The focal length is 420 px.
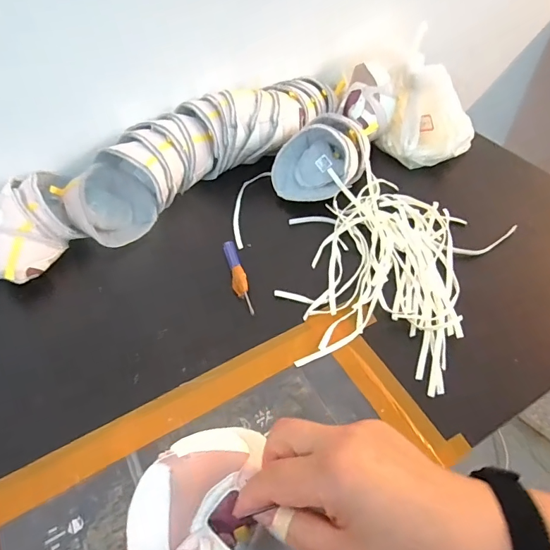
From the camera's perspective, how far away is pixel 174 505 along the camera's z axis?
0.260 meters

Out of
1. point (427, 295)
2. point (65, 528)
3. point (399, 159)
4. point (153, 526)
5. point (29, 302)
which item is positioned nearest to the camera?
point (153, 526)

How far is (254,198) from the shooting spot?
0.643m

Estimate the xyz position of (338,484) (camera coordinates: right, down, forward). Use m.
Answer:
(0.034, 0.112, 0.228)

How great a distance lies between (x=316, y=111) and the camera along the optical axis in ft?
2.284

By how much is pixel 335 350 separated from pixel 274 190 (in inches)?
11.16

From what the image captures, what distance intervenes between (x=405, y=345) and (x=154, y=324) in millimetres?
362

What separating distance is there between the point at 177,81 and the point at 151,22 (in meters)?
0.113

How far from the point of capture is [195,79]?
87.9cm

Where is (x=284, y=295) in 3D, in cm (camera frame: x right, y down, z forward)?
(1.2, 2.6, 52.2)

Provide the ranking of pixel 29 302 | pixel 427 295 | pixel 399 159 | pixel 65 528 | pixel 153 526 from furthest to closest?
1. pixel 399 159
2. pixel 29 302
3. pixel 427 295
4. pixel 65 528
5. pixel 153 526

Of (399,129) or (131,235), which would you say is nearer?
(131,235)

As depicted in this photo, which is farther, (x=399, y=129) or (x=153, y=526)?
(x=399, y=129)

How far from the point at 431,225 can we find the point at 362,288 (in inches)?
5.90

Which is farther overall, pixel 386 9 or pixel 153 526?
pixel 386 9

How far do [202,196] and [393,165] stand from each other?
321mm

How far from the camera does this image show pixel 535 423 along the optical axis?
114.7 cm

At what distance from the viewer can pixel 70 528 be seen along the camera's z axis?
0.379 meters

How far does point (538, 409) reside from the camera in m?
1.152

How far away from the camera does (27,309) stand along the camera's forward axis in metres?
0.596

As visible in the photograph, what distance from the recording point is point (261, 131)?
0.643 metres

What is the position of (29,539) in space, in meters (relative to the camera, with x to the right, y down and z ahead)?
(-0.216, 0.233, 0.373)

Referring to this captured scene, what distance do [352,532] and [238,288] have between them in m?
0.340
